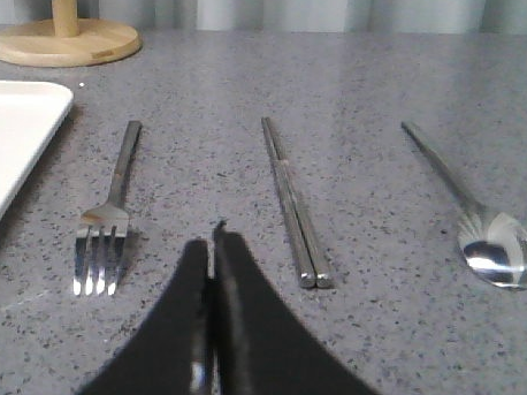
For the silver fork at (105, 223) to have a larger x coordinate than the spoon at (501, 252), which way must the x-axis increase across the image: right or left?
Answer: Left.
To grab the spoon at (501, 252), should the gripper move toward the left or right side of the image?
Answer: Right.
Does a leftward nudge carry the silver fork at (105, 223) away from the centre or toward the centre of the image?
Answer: Away from the centre.
